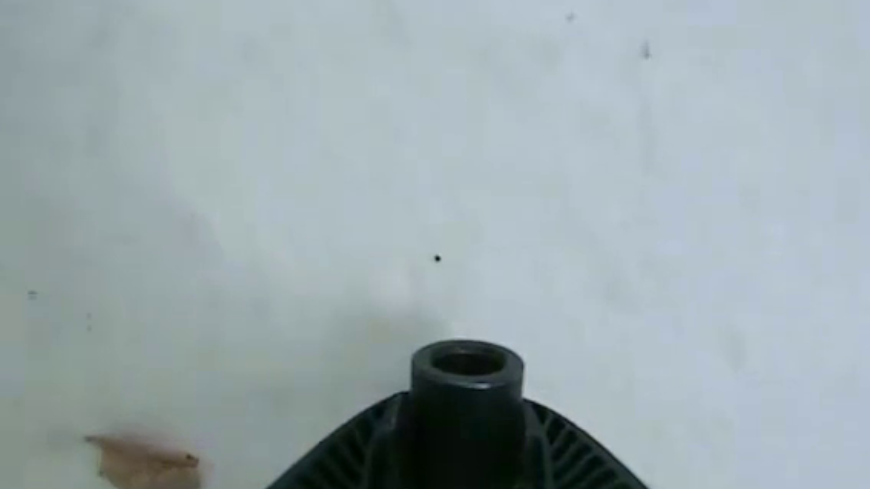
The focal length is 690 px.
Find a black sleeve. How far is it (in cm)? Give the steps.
Position in the image: (462, 388)
Opposite edges: (404, 454), (523, 454)
Size in pixels = 523 - 404 = 119 px
Real size ≈ 2.2 cm
Distance = focal length · real size / size in pixels = 690 · 2.2 / 119 = 12.8 cm
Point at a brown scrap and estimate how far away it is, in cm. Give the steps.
Position in the image: (148, 463)
Opposite edges: (98, 466), (200, 466)
Size in pixels = 200 - 98 = 102 px
Real size ≈ 2.2 cm
Distance = focal length · real size / size in pixels = 690 · 2.2 / 102 = 14.9 cm
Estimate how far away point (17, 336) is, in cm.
15.2
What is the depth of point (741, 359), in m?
0.165
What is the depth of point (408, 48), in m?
0.148
